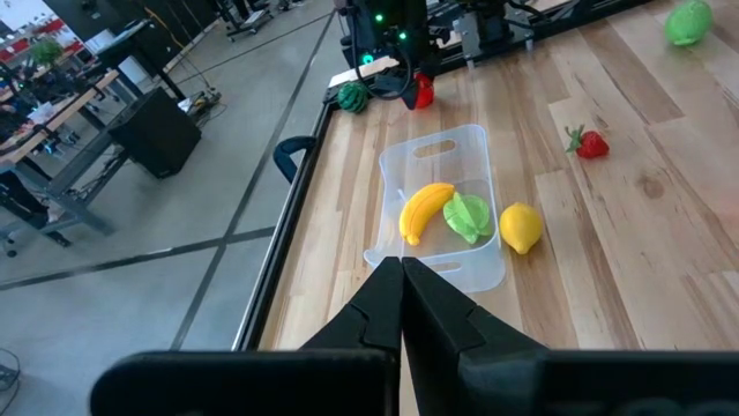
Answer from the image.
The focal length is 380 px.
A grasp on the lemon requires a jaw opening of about five centimetres.
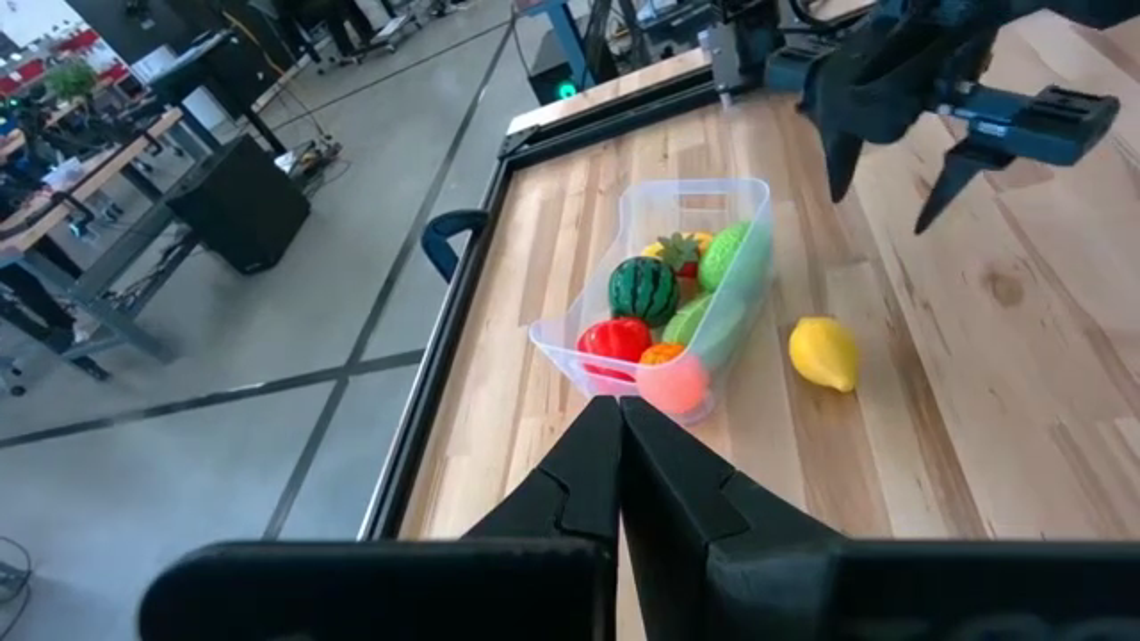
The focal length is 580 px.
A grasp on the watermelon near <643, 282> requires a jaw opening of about six centimetres.
